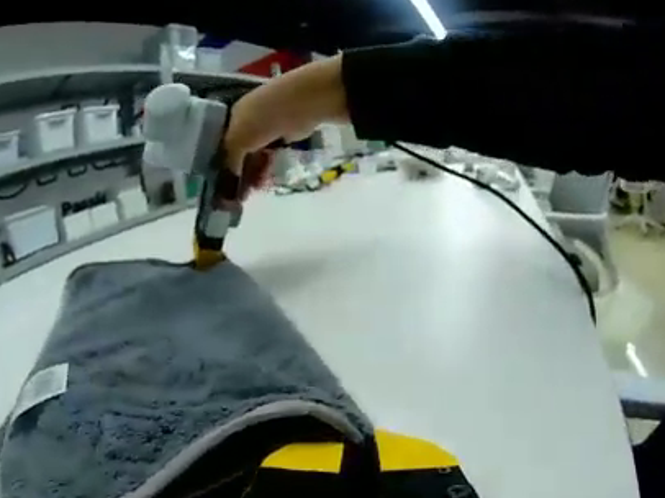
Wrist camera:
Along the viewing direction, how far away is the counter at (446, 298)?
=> 23.9 centimetres
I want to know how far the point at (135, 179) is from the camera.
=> 241.3 centimetres
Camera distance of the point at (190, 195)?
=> 300.4 centimetres
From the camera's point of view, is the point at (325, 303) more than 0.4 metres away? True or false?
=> False
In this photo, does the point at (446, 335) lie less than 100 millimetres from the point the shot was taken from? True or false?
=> False
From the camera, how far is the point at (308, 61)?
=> 471.9 centimetres
